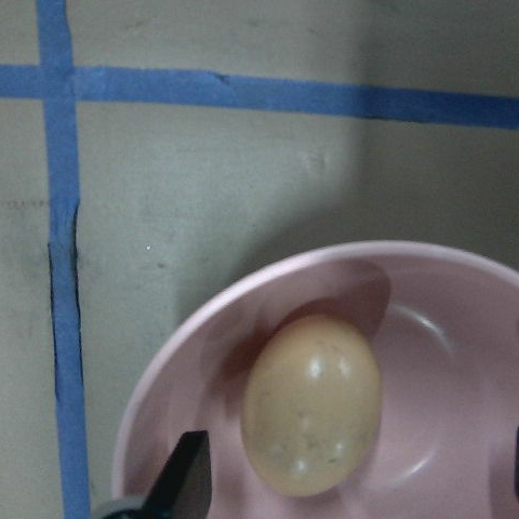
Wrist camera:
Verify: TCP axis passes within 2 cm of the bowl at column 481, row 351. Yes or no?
no
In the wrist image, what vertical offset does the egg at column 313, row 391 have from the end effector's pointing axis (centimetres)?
up by 2.2 cm
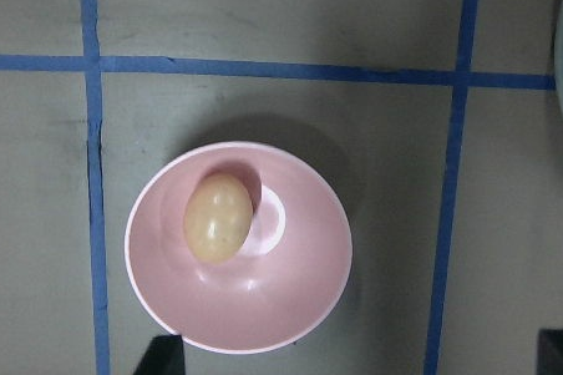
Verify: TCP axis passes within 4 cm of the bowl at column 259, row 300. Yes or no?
no
